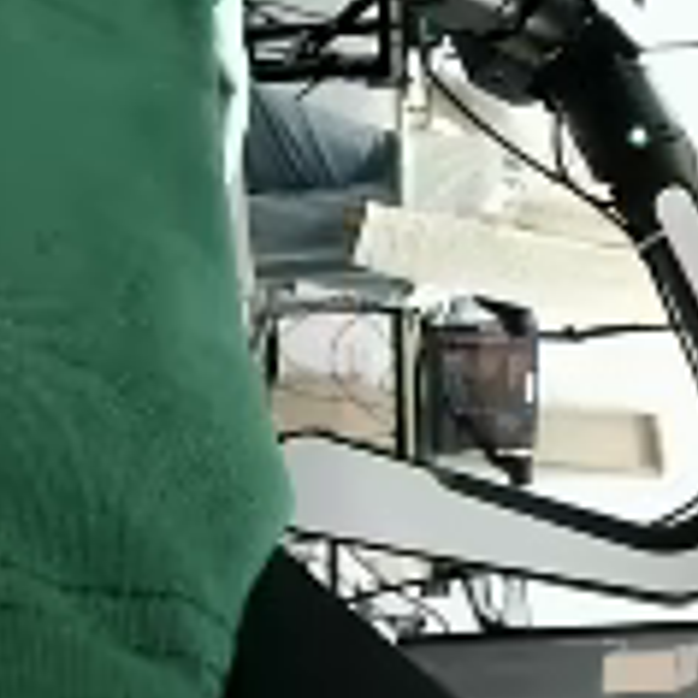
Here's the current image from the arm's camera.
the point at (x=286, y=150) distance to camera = 2.33 meters
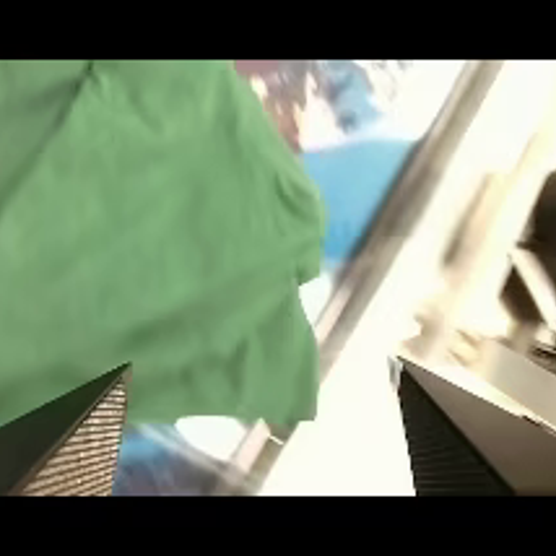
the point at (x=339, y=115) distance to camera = 0.44 meters
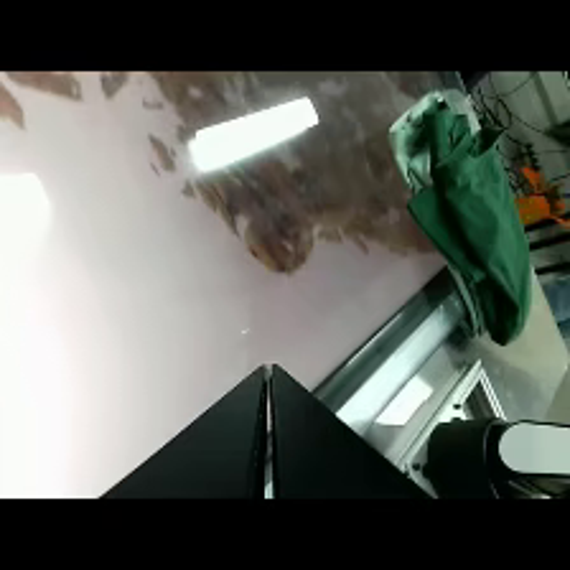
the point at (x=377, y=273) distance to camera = 0.74 meters
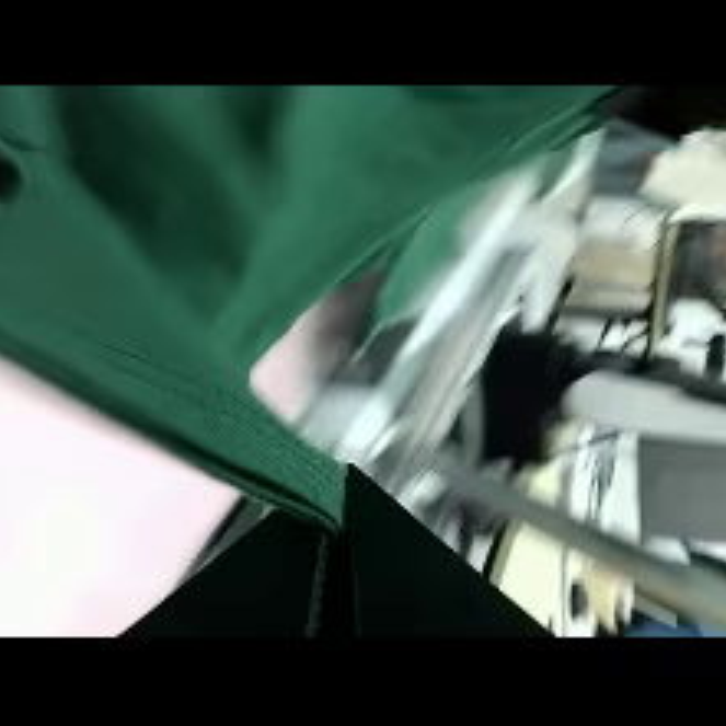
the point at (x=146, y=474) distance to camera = 0.40 meters
